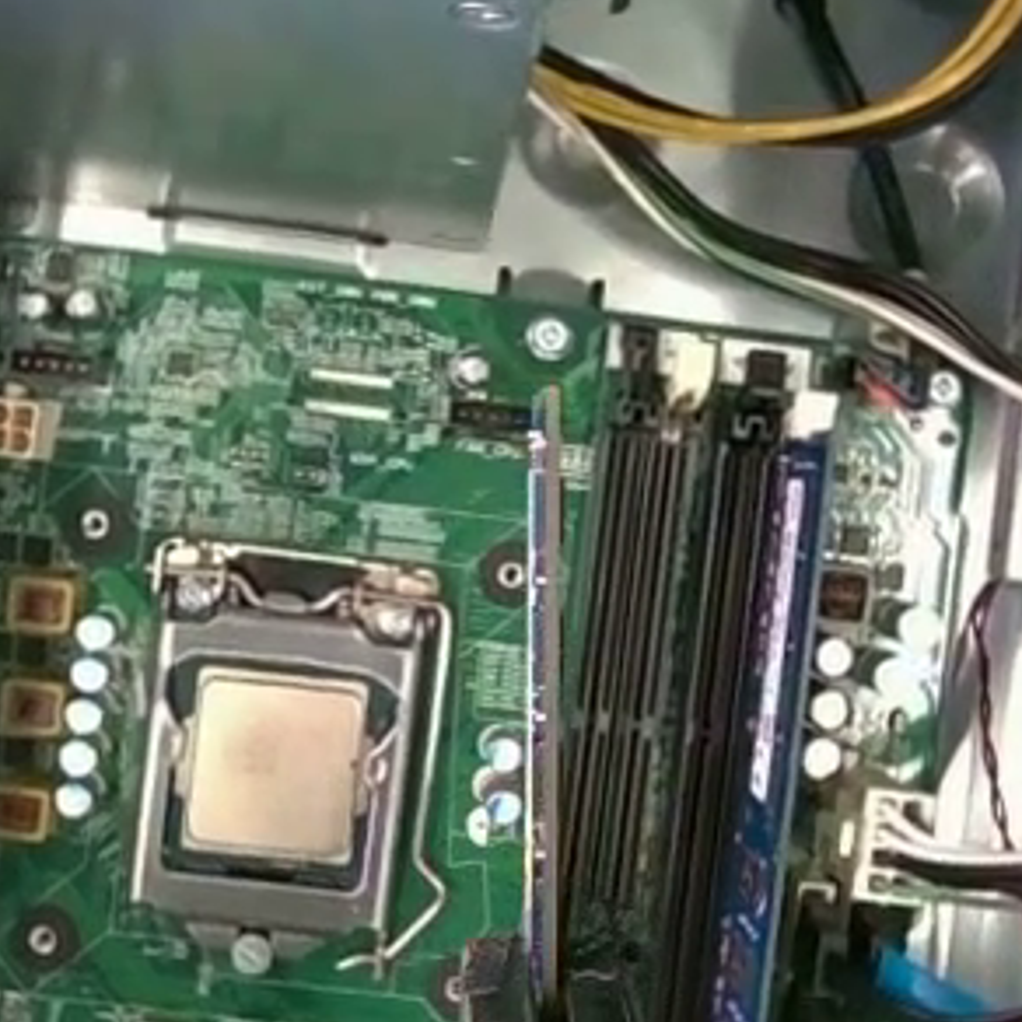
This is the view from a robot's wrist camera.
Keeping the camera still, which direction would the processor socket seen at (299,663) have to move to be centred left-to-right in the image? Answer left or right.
right

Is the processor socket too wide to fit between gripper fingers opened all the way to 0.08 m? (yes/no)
no

